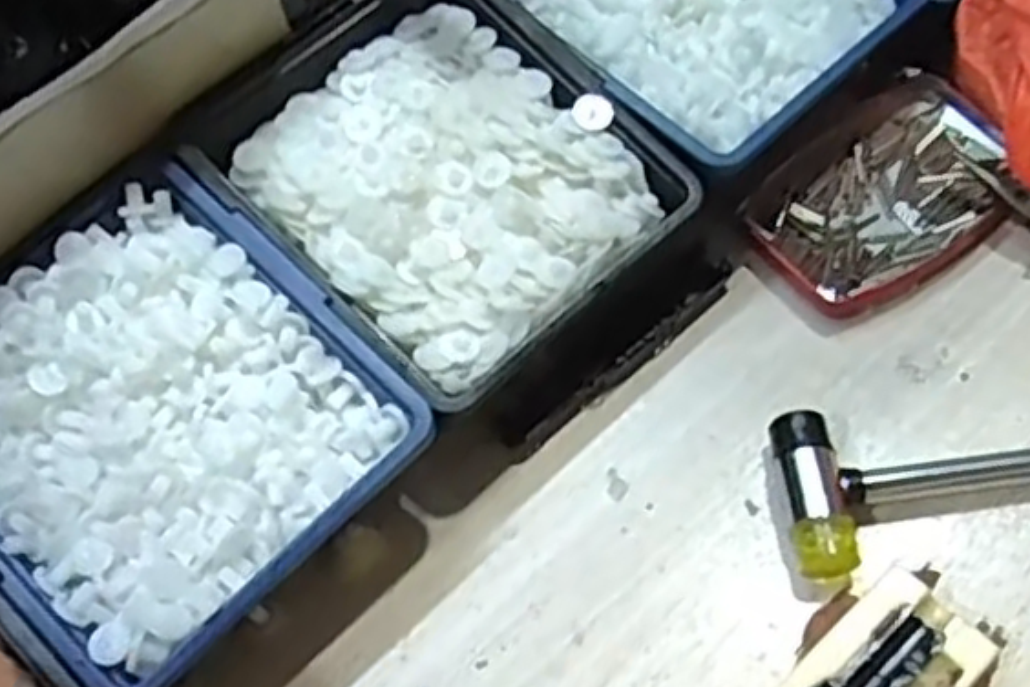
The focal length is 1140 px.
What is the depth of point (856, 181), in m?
0.490
